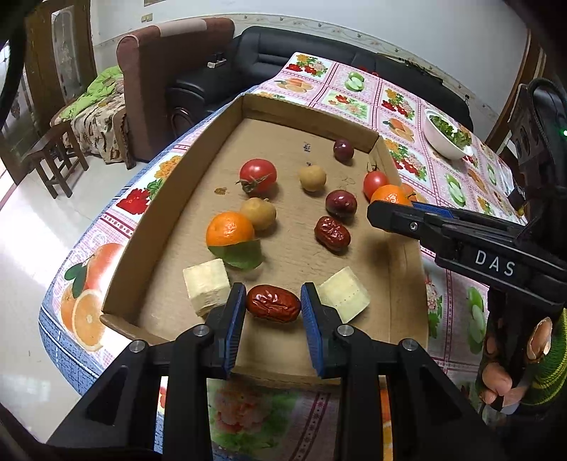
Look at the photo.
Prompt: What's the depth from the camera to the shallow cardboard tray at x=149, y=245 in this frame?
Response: Approximately 137 mm

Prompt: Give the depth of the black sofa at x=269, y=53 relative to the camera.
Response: Approximately 1124 mm

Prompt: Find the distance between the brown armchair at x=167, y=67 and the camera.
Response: Approximately 868 mm

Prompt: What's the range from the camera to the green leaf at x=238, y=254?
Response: Approximately 136 mm

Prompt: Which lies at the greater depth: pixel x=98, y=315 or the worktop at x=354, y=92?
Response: The worktop at x=354, y=92

